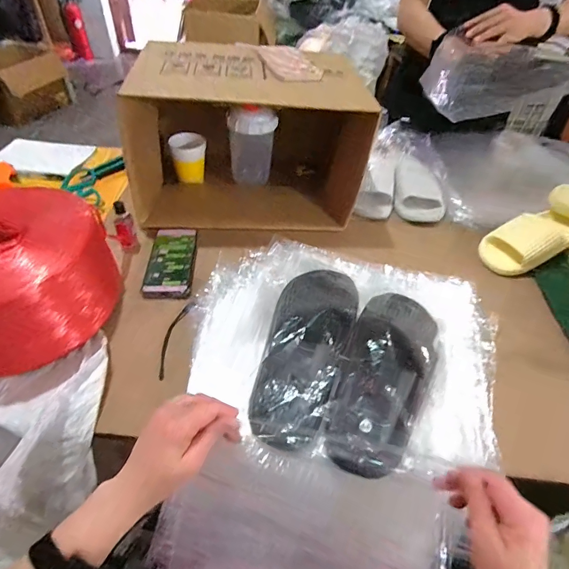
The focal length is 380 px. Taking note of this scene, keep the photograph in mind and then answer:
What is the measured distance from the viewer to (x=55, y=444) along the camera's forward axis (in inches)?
17.66

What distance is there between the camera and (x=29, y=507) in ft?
1.487

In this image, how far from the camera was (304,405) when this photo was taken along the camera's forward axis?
438 millimetres

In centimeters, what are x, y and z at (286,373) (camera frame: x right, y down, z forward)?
(0.3, 10.5, 44.8)

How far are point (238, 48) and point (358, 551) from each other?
0.843 meters

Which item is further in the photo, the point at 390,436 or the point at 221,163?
the point at 221,163

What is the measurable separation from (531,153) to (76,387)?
1.137 meters

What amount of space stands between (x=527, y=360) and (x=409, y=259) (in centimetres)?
26.0

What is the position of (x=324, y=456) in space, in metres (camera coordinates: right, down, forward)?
(0.044, 0.192, 0.422)

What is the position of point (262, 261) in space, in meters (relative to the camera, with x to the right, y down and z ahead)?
(-0.036, -0.037, 0.610)

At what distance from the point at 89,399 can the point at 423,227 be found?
70.1cm

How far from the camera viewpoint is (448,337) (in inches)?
21.81

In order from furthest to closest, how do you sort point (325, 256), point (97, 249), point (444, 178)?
point (444, 178)
point (325, 256)
point (97, 249)

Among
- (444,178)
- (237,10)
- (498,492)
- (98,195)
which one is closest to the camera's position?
(498,492)

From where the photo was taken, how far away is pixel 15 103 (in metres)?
2.234

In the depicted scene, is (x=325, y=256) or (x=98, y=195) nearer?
(x=325, y=256)

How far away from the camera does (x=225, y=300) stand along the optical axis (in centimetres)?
56.2

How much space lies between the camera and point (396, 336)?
462 millimetres

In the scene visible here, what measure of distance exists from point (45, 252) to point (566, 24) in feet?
4.418

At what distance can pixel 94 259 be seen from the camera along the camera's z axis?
539 millimetres

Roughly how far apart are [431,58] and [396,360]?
85.7cm

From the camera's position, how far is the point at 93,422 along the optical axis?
0.464 metres

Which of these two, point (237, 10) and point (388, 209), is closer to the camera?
point (388, 209)
